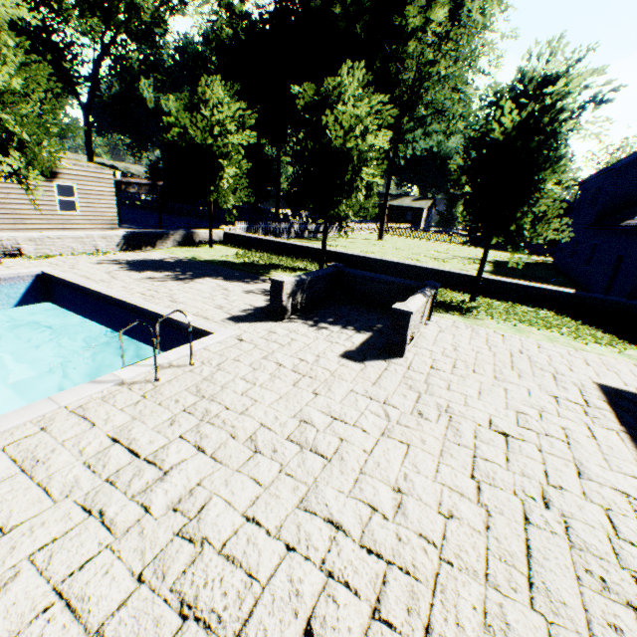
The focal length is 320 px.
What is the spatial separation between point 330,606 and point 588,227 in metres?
24.6

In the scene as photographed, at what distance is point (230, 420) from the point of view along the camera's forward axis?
4.33m

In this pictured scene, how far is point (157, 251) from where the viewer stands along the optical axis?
15.2 meters

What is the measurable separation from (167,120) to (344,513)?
191 ft

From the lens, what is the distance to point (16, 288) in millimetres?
9625

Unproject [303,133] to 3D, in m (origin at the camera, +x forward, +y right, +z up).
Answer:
(12.75, -0.62, 7.39)

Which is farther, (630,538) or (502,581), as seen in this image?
(630,538)

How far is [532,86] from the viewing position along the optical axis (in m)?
9.34

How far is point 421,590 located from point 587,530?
2076 mm

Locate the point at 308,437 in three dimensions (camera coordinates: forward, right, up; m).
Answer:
(4.18, -0.14, -1.56)

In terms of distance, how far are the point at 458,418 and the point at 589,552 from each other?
2.04m

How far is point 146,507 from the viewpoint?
304cm

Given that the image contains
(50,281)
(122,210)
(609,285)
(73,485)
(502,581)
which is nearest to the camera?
(502,581)

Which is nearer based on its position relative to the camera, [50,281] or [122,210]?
[50,281]

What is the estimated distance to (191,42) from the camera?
242 feet

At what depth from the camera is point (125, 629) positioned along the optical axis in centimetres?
219

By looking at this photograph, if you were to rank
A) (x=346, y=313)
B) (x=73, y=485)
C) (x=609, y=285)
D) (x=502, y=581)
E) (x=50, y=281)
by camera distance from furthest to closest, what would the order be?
(x=609, y=285) > (x=50, y=281) > (x=346, y=313) > (x=73, y=485) > (x=502, y=581)

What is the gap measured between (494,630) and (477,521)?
37.8 inches

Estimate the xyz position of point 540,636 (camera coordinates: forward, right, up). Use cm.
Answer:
(240, 168, -239)

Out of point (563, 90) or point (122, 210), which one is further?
point (122, 210)

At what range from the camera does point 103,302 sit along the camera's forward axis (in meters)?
8.84

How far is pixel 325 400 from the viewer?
501 centimetres

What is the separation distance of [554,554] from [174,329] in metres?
7.58
